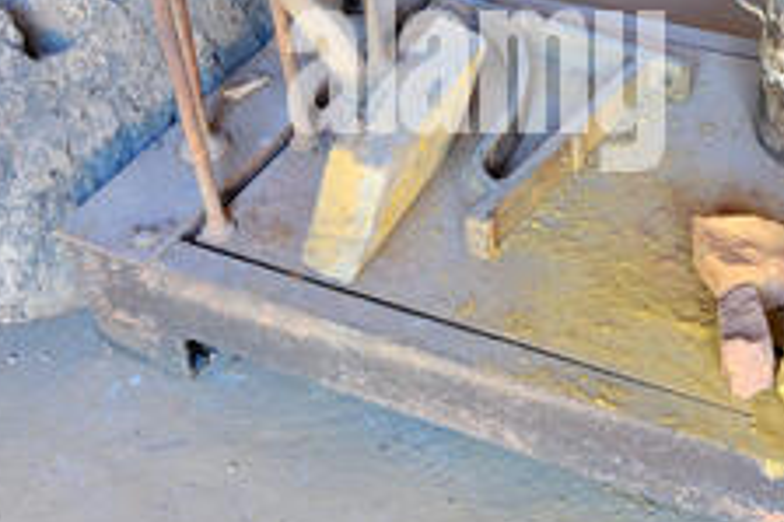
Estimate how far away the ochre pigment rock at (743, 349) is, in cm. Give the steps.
Endpoints: (737, 287), (753, 399)
True size ≈ 22.4 cm
Size in the image = √((753 - 737)² + (399 - 287)²) = 113 px
Focal length ≈ 1240 px
Distance = focal length × true size / size in the image = 1240 × 22.4 / 113 = 245.8 cm
